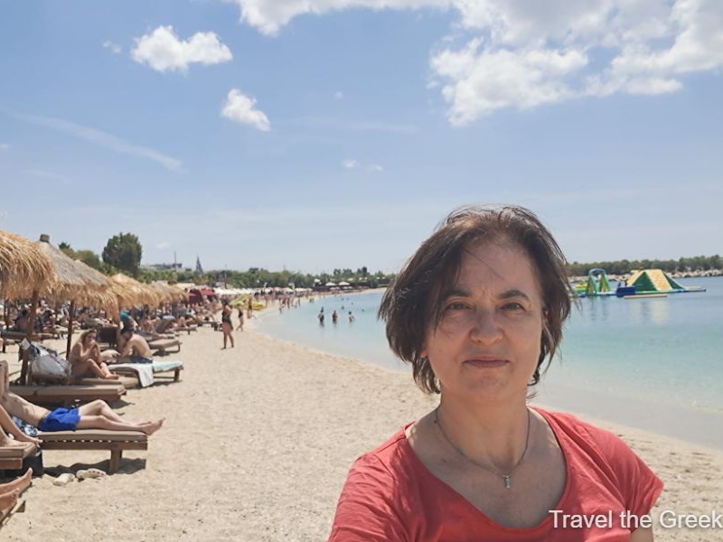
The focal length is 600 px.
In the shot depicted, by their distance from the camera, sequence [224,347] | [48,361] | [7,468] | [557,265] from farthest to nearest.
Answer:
1. [224,347]
2. [48,361]
3. [7,468]
4. [557,265]

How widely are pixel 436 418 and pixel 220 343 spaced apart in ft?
73.4

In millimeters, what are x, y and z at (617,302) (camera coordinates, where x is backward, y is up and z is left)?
(-67647, -3465, -28344)

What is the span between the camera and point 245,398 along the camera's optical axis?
10.3 meters

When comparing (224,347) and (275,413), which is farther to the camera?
(224,347)

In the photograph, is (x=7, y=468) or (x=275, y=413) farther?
(x=275, y=413)

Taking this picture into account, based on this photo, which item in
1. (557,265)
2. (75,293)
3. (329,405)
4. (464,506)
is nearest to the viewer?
(464,506)

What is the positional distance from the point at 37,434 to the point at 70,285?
244 inches

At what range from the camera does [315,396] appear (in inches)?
438

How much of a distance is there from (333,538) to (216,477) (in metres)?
5.05

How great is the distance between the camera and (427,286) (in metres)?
1.26

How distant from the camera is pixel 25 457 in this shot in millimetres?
4869

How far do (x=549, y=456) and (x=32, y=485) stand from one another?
5130 mm

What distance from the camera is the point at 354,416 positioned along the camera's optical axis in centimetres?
919

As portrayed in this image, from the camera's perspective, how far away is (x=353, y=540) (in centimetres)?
102

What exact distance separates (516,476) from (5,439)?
5.01 m

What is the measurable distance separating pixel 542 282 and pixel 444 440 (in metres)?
0.40

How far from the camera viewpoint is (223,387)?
1151 cm

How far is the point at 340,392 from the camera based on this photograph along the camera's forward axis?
1179 centimetres

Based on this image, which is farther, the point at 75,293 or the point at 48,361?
the point at 75,293

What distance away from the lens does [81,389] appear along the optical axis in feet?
25.8

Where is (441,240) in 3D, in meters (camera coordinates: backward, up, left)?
(-1.27, 0.06, -0.17)

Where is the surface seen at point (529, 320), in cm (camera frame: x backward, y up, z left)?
(-121, -10, -33)
